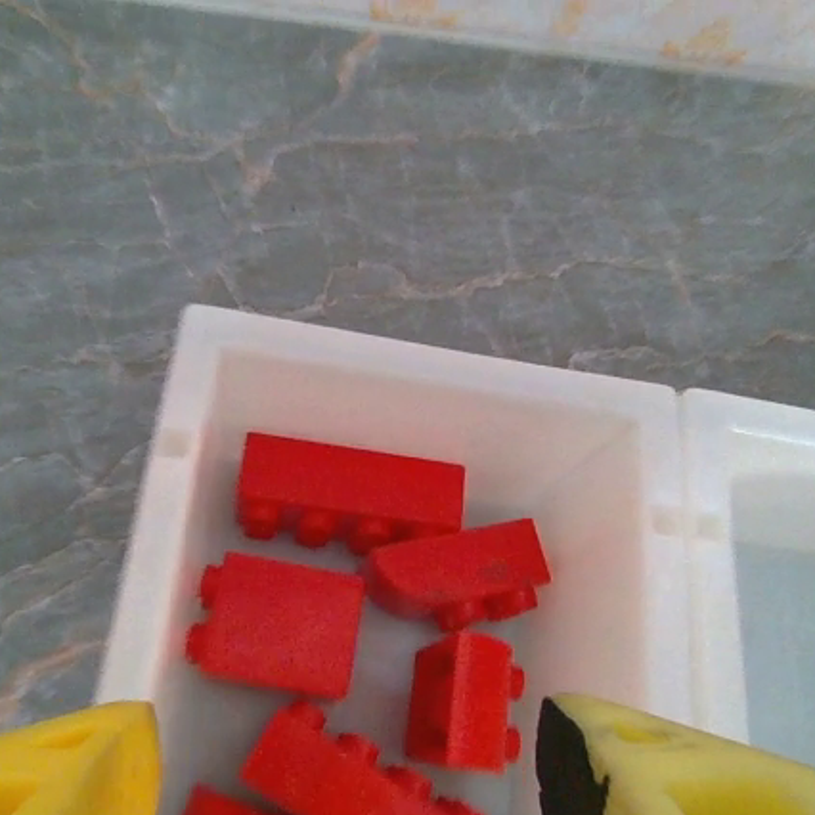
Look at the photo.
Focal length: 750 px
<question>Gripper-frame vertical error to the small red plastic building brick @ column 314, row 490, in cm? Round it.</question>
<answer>3 centimeters down.</answer>
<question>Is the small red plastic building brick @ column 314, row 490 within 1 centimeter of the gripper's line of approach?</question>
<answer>Nope.</answer>
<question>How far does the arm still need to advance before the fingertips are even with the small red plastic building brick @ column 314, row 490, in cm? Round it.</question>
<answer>11 centimeters.</answer>
